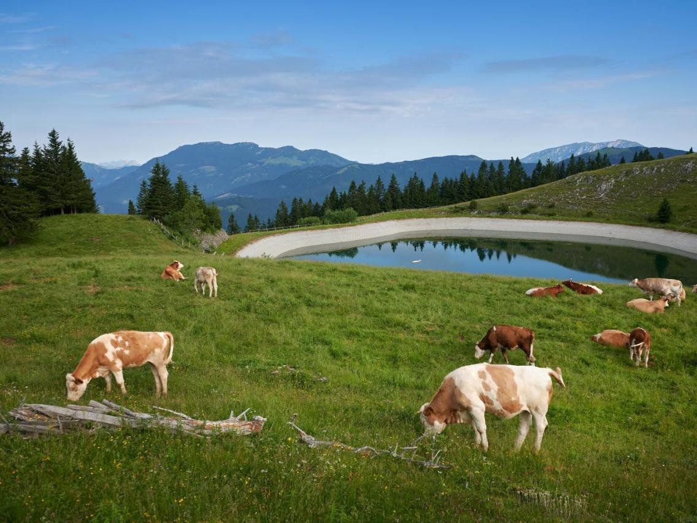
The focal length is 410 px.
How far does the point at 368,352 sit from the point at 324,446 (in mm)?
7556

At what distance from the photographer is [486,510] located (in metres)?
5.40

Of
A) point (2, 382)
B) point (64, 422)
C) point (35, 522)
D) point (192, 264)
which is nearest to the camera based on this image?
point (35, 522)

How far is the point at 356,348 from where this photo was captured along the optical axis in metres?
14.7

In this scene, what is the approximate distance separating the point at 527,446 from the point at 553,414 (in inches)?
109

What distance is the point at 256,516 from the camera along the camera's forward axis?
4.78 meters

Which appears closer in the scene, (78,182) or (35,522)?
(35,522)

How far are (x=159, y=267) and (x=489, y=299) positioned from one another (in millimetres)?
18711

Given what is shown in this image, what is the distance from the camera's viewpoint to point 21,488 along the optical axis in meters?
4.86

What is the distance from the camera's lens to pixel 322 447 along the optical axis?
6.97m

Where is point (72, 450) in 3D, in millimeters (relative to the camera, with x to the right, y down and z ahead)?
(-3726, 2565, 5732)

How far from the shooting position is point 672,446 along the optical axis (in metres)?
9.36

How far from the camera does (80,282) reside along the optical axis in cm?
2053

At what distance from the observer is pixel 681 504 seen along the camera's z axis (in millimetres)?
5952

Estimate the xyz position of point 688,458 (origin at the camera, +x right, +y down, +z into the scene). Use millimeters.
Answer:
(7294, 4227, 8614)

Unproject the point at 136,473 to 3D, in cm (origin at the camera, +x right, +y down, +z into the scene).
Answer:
(-272, 273, 541)

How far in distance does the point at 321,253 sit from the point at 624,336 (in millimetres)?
60618

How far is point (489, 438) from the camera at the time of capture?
8.70m

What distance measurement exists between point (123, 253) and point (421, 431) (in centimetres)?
3679

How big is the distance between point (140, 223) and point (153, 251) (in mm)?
12875

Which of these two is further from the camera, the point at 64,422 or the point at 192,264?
the point at 192,264

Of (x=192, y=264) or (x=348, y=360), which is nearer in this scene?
(x=348, y=360)

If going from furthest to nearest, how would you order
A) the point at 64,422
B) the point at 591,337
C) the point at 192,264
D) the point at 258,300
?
the point at 192,264
the point at 258,300
the point at 591,337
the point at 64,422
